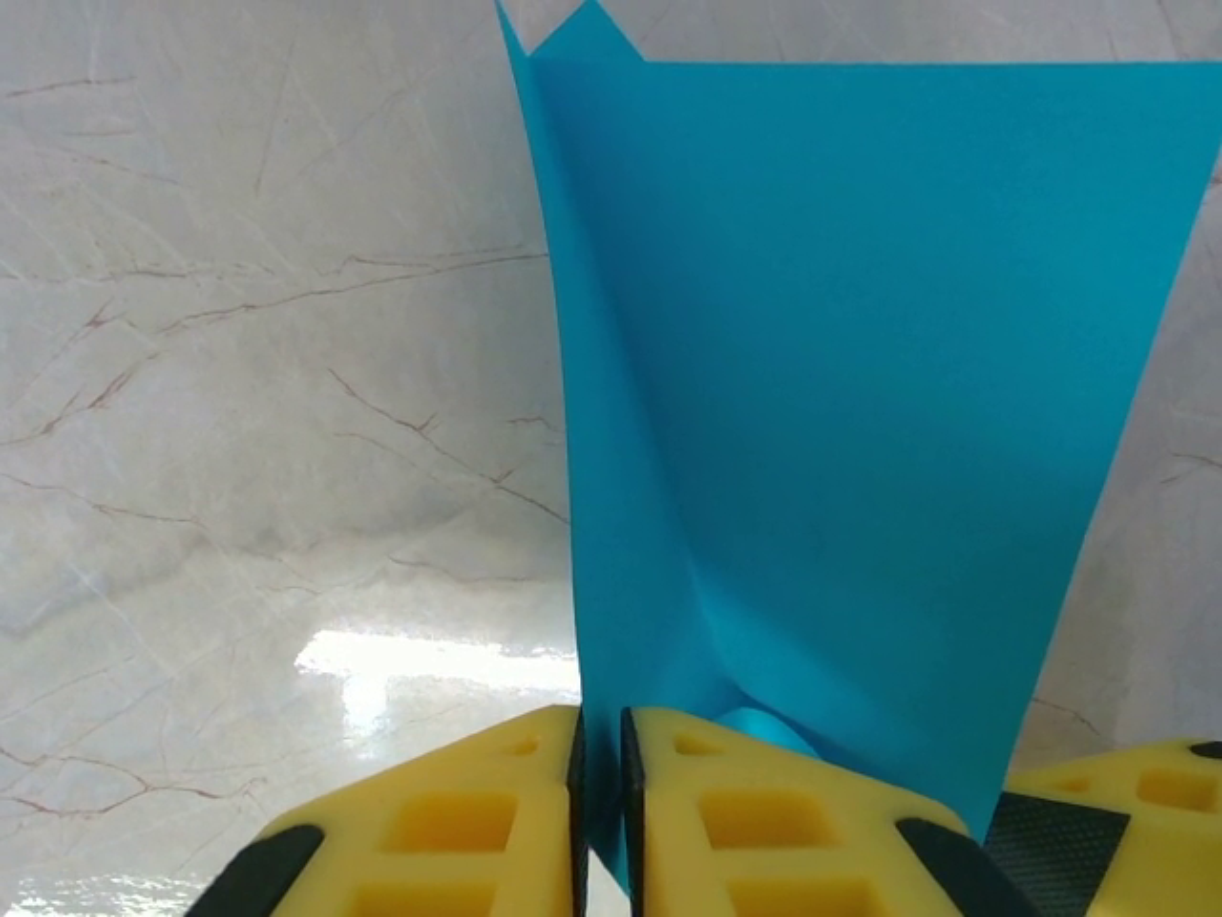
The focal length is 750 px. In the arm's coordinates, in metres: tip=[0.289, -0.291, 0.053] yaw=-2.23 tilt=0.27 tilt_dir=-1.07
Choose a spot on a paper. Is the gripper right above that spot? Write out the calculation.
Paper: pixel (841, 383)
Where the gripper would land: (597, 700)
Gap right in the image ≈ 0.041 m
Gap up in the image ≈ 0.042 m
Image right, in the arm's axes = (cos(yaw), sin(yaw)) = (cos(-2.23), sin(-2.23)) = (-0.612, -0.790)
Image up, in the arm's axes = (-sin(yaw), cos(yaw)) = (0.790, -0.612)
Move = gap right · image right + gap up · image up = 0.041 · (-0.612, -0.790) + 0.042 · (0.790, -0.612) = (0.008, -0.058) m
Goal = tip + move = (0.289, -0.291) + (0.008, -0.058) = (0.297, -0.349) m
Distance to move = √(0.008² + (-0.058)²) = 0.059 m
Lined up (within 0.02 m)? 0.059 ≥ 0.02, so no
